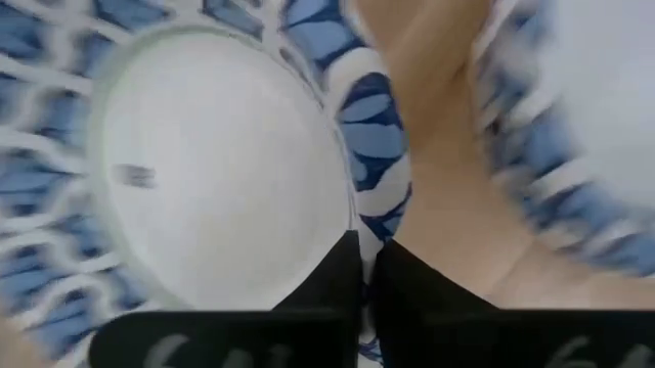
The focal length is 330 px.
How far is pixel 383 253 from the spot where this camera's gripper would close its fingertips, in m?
0.025

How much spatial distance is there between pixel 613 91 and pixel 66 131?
251 millimetres

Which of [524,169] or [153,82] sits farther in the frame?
[153,82]

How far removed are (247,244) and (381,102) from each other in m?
0.106

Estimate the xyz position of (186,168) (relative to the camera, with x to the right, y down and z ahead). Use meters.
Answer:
(-0.069, -0.009, 0.158)

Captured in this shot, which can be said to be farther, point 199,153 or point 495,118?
point 199,153

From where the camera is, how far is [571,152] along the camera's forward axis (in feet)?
0.343

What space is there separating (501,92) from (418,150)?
0.059 metres

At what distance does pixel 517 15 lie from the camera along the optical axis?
0.100 m

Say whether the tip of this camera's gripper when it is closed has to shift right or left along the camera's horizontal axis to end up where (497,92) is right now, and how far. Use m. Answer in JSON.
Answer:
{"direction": "right", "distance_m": 0.048}

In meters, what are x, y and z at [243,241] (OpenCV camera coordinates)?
(-0.042, 0.026, 0.161)

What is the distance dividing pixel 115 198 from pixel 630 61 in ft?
0.821

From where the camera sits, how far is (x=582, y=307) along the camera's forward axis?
0.198 m

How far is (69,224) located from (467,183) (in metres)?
0.199

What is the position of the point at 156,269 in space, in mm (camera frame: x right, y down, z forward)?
(-90, 42, 169)

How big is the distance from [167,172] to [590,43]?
0.667ft

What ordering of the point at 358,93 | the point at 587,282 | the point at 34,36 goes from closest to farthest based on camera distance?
the point at 358,93 → the point at 34,36 → the point at 587,282

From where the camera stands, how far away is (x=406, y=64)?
0.159 meters

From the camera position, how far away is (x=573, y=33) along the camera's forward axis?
145 millimetres

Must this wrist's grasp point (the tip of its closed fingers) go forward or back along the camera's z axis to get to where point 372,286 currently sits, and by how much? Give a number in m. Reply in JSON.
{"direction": "back", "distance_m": 0.020}

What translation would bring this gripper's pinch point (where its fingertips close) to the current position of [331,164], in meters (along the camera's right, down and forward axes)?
(-0.010, -0.029, 0.025)

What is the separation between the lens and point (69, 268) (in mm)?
157

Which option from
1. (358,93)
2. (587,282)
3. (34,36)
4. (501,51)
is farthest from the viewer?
(587,282)

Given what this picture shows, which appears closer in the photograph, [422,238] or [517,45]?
[517,45]

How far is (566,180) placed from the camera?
0.349 ft

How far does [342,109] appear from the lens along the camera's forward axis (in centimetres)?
8.5

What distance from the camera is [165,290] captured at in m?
0.169
